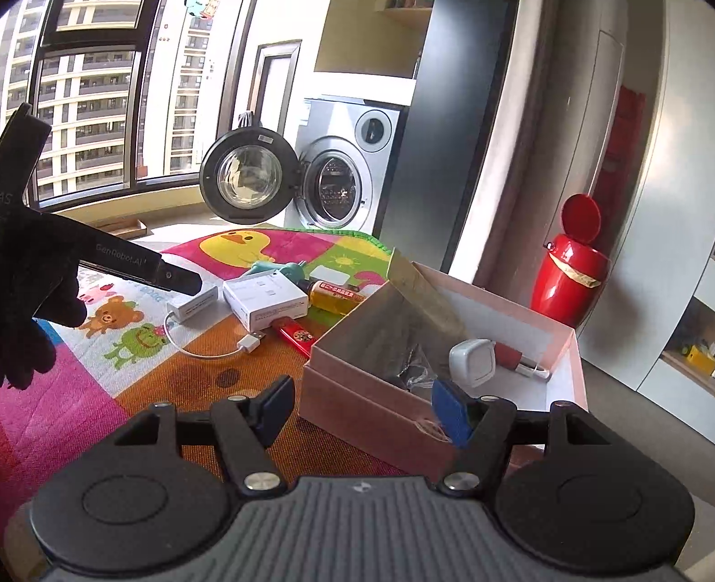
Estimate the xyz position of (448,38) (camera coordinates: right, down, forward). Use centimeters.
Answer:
(33.8, -96.4, 98.8)

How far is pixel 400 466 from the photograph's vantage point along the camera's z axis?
20.9 cm

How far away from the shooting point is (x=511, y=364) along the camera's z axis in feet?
1.08

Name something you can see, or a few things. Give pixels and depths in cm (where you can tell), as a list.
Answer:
- red lighter [296,336]: 30.7 cm
- colourful mat [145,395]
- USB cable [192,306]
- open pink box [531,331]: 32.6 cm
- white carton [266,296]: 33.0 cm
- small red-and-white tube [516,360]: 32.8 cm

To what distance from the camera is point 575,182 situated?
1.09 meters

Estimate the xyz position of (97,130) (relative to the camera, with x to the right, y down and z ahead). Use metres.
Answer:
(-1.564, -0.979, 1.404)

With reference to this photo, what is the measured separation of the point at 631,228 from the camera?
1.10 metres

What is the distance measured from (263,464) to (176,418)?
0.119 ft

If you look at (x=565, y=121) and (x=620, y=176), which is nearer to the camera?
(x=565, y=121)

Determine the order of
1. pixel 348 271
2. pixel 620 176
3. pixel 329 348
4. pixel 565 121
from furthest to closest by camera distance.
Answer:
pixel 620 176 → pixel 565 121 → pixel 348 271 → pixel 329 348

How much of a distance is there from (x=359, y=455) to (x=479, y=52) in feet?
4.24

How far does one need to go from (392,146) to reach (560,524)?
138.6cm

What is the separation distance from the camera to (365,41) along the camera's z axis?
1.54 meters

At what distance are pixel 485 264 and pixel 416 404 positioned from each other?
3.819 ft

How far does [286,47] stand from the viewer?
1570 millimetres

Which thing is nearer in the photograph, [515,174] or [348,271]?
[348,271]

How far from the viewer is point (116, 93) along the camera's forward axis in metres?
1.37

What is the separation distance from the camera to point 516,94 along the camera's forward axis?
35.80 inches
